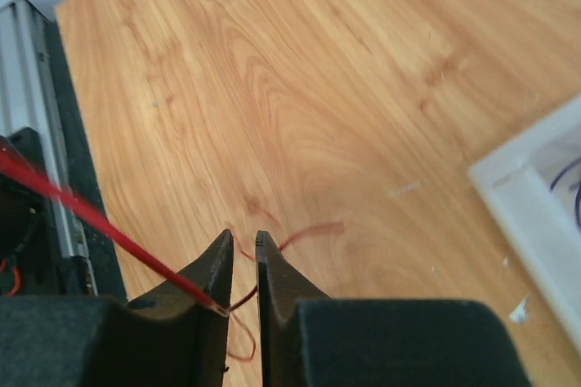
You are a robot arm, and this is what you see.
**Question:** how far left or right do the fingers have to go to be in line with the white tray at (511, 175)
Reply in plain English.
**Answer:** Approximately 136 millimetres to the right.

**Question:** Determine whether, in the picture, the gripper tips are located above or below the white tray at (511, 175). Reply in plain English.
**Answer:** In the picture, the gripper tips are below the white tray at (511, 175).

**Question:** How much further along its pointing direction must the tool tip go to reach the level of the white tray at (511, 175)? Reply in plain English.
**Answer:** Something like 42 millimetres.

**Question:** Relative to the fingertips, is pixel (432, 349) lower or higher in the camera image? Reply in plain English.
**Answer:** Pixel (432, 349) is lower in the camera image.

